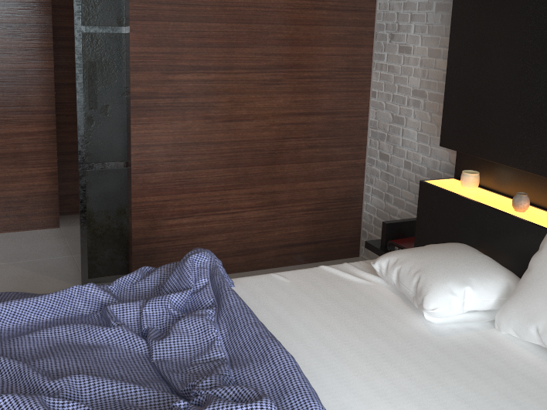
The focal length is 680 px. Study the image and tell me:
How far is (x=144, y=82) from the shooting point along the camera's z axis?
11.9 feet

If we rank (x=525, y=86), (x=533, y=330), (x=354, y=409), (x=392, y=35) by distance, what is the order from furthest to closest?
(x=392, y=35) → (x=525, y=86) → (x=533, y=330) → (x=354, y=409)

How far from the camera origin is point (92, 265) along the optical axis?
12.8 feet

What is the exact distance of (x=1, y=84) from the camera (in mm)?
4475

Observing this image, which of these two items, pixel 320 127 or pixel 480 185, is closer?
pixel 480 185

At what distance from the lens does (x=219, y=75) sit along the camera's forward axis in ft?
12.5

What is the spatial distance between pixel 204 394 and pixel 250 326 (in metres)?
0.41

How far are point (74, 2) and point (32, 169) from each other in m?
1.61

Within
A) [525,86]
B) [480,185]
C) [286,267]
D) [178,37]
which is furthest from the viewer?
[286,267]

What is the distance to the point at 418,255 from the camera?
2.81 m

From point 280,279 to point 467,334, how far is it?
2.69 feet

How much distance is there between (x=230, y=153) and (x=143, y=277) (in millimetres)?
1454

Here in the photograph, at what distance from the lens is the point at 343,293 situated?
285 cm

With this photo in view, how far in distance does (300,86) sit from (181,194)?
0.95 m

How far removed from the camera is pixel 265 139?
4028mm

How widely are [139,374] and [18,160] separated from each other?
306 centimetres

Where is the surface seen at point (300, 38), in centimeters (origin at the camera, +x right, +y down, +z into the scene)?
(16, -97, 395)

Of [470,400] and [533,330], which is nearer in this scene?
[470,400]

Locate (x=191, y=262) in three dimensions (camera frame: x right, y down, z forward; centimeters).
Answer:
(-30, 21, 246)

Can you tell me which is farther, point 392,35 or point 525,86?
point 392,35

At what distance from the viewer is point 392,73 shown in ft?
13.2

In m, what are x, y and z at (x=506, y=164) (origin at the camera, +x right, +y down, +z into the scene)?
(1.02, -0.18, 3.00)

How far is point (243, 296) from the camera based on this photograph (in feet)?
9.12
